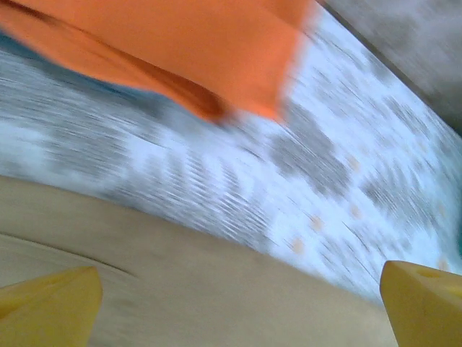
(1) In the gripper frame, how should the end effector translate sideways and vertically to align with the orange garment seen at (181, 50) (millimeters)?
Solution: Move 31 mm to the left and 65 mm up.
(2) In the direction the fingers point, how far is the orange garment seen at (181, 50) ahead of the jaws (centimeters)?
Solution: About 9.9 cm, forward only.
